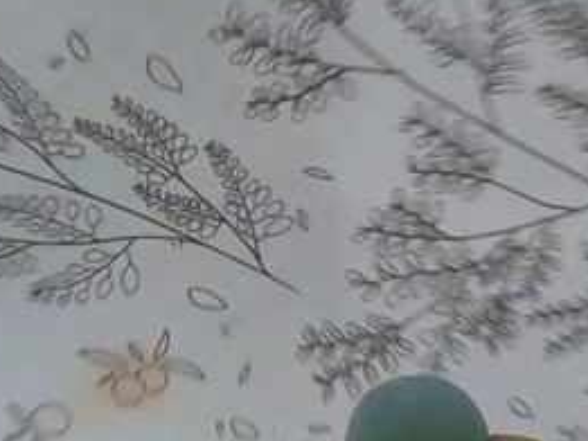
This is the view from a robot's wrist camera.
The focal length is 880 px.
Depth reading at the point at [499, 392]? 0.159 m
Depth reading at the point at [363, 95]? 0.145 m
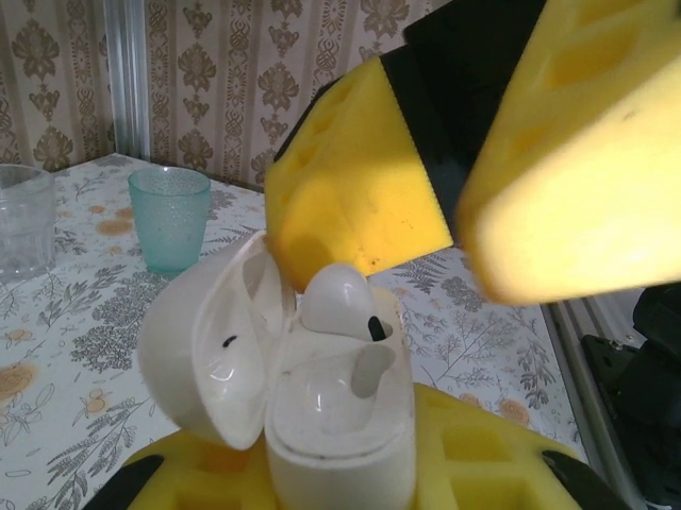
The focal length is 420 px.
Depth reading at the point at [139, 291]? 0.409 m
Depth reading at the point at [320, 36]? 0.601 m
